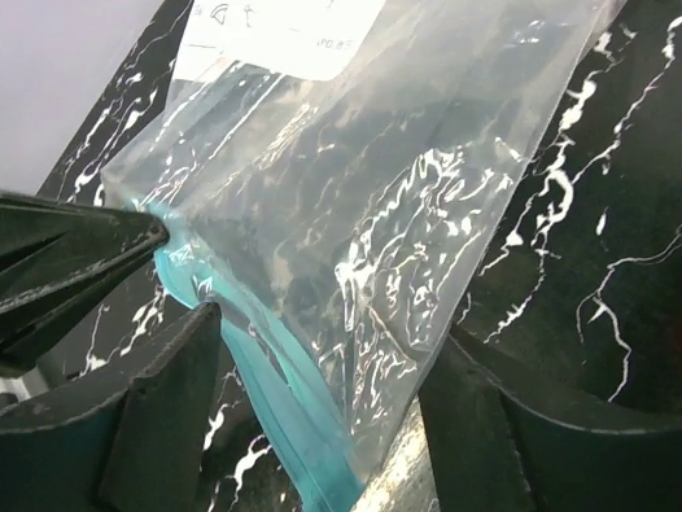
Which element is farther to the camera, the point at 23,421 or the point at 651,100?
the point at 651,100

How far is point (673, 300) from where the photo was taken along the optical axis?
220 millimetres

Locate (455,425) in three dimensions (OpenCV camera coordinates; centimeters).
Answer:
(2.2, 3.3, 10.1)

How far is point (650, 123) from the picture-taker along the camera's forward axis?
0.25 meters

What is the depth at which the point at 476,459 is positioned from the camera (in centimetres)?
8.8

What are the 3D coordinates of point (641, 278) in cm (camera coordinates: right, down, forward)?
(13.2, 1.0, 22.8)

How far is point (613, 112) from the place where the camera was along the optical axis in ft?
0.84

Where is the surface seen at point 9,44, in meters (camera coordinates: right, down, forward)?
(-0.313, -0.200, 0.459)

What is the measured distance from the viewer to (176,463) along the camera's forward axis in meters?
0.10

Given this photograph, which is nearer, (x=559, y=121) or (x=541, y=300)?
(x=541, y=300)

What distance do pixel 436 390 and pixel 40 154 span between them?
1.794 ft

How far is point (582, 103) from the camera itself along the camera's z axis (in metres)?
0.26

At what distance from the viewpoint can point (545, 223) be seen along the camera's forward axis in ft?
0.83

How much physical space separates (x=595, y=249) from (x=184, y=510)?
0.21 meters

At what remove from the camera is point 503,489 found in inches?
2.99

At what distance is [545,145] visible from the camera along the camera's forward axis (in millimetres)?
266

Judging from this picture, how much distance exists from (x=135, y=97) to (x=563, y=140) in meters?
0.38

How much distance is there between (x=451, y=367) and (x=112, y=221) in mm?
142

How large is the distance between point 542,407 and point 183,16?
49.9 centimetres

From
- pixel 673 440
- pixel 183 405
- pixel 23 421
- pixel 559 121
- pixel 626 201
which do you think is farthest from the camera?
pixel 559 121

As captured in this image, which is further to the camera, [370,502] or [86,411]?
[370,502]

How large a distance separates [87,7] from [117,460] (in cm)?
54.4

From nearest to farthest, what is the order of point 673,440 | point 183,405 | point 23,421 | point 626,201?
point 673,440
point 23,421
point 183,405
point 626,201
